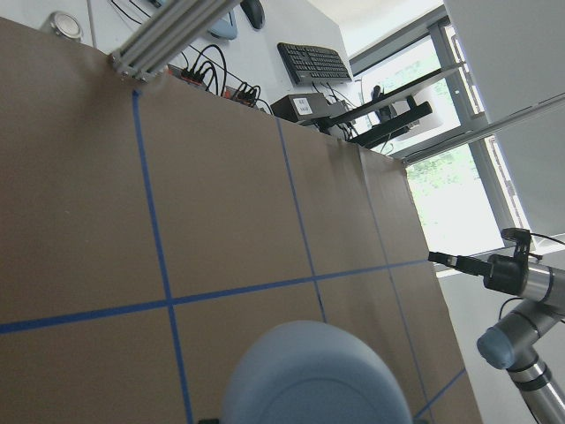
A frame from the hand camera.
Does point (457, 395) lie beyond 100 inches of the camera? No.
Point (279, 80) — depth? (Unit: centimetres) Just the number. 126.7
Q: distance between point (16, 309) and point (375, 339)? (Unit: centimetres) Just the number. 82.9
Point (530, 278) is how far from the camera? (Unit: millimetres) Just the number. 797
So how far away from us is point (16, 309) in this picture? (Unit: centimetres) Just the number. 46.0
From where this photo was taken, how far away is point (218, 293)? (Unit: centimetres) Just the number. 69.6
